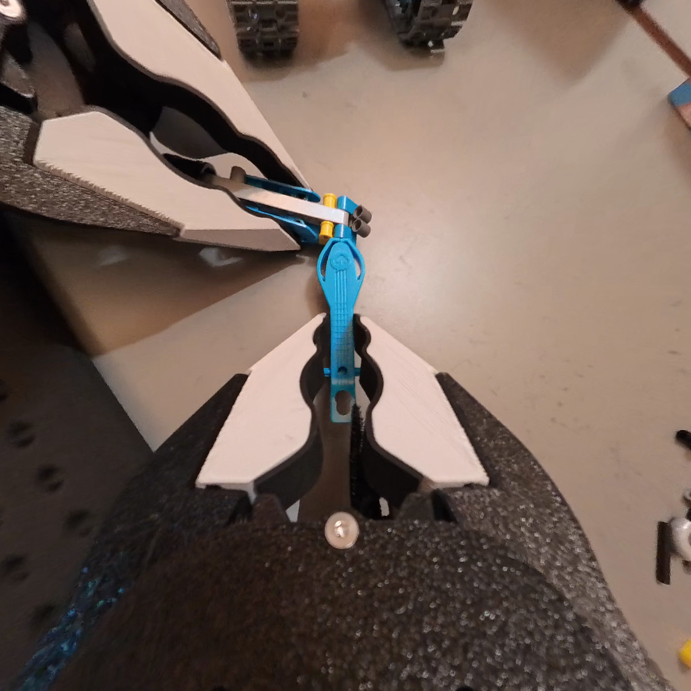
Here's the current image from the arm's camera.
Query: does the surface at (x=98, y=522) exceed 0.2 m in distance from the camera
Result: No
